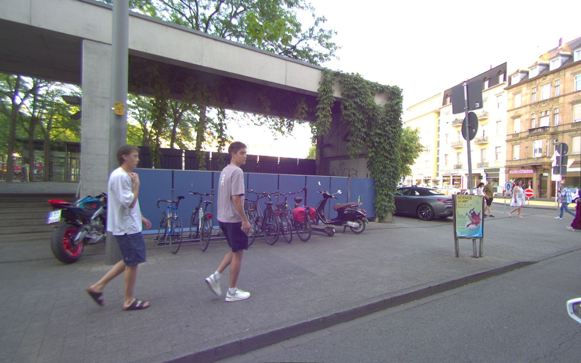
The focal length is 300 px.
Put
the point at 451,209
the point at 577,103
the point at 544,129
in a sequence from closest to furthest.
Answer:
the point at 451,209 → the point at 577,103 → the point at 544,129

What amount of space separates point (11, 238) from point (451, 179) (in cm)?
6432

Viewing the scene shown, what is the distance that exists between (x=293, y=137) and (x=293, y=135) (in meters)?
0.12

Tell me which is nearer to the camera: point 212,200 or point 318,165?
point 212,200

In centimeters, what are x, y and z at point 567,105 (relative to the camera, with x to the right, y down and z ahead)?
(3394, -931, 3680)

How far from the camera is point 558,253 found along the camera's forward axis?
23.1 ft

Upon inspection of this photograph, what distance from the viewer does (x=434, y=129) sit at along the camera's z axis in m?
64.1

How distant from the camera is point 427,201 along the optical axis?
41.3 feet

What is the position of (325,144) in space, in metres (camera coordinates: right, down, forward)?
(1.49, -1.75, 13.73)

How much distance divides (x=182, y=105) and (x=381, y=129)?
694cm

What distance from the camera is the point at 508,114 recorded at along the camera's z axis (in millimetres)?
44863

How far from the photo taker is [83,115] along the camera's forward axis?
20.6ft

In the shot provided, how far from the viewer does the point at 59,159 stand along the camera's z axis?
37614 millimetres

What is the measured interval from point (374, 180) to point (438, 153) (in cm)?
5743

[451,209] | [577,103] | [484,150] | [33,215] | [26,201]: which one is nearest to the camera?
[451,209]

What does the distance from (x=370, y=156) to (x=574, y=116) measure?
4055 centimetres

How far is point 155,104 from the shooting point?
333 inches

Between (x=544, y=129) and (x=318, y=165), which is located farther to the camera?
(x=544, y=129)

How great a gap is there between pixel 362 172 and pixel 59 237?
10116 mm

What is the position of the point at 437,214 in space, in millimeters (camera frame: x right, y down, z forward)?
(6743, 1387, 13871)

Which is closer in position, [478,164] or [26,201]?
[26,201]

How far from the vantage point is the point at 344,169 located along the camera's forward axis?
1321 centimetres

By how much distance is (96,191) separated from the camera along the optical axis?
3.08 meters
